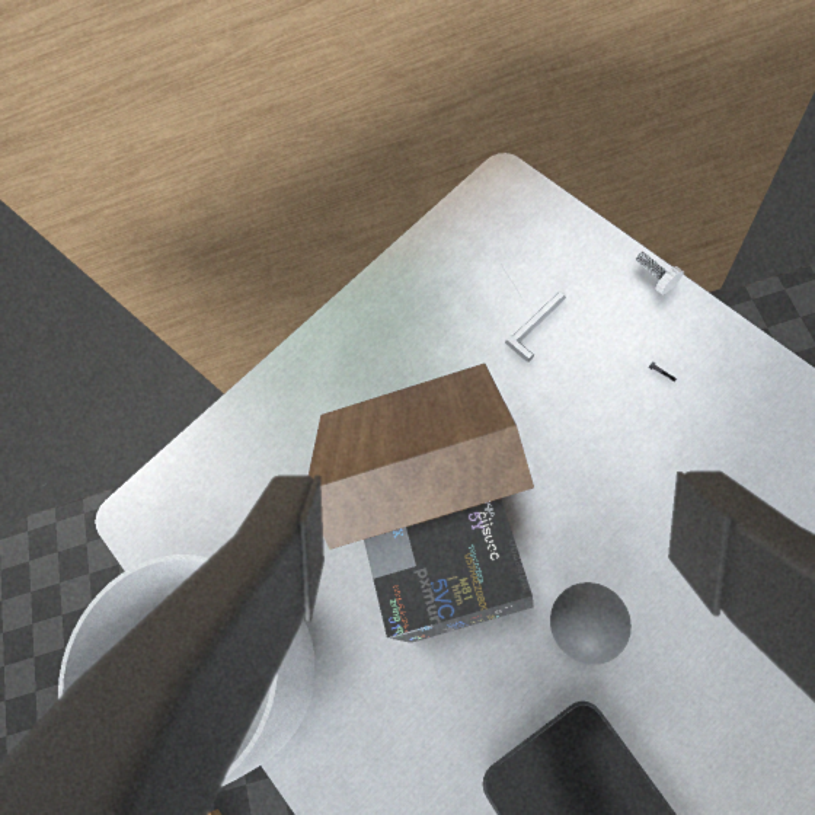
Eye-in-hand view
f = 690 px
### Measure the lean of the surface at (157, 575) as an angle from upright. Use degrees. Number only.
1

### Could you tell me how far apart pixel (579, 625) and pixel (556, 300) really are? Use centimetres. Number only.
21.3

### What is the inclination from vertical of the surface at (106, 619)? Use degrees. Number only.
1

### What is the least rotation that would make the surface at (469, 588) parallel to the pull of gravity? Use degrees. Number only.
90

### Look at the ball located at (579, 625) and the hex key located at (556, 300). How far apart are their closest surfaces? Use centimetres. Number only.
14.7

